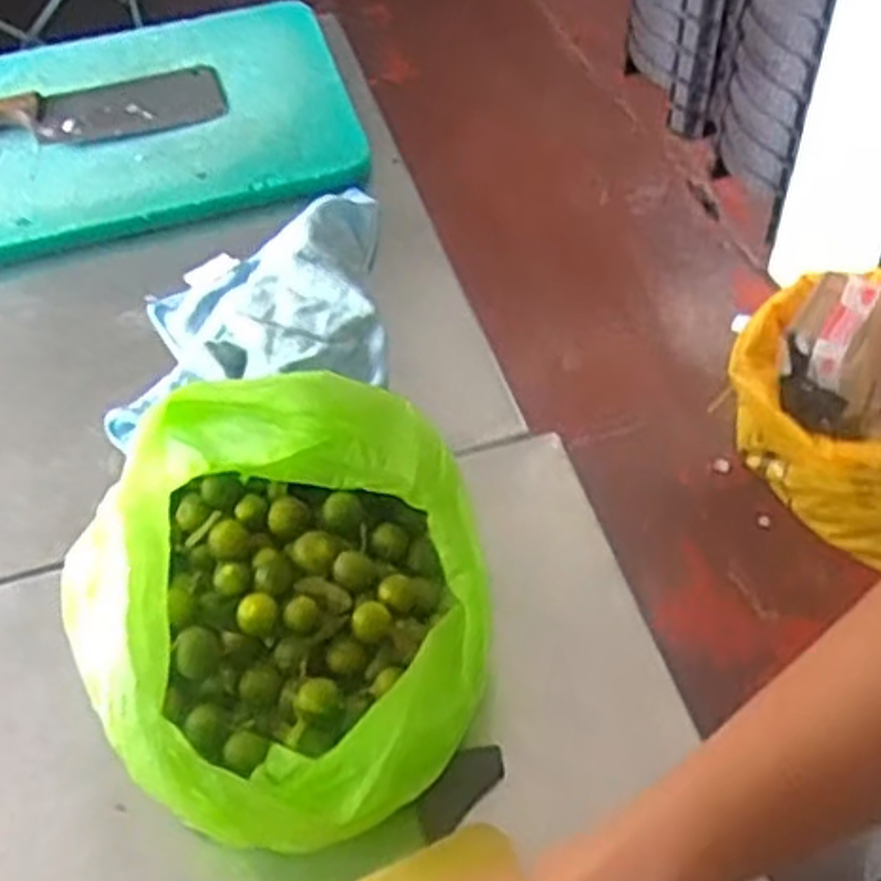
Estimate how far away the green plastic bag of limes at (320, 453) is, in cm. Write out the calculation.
Endpoints: (290, 372), (286, 854)
Real size ≈ 26.8 cm
Size in the image = √((290 - 286)² + (854 - 372)²) = 482 px
Focal length ≈ 1060 px
Distance = focal length × real size / size in the image = 1060 × 26.8 / 482 = 58.9 cm
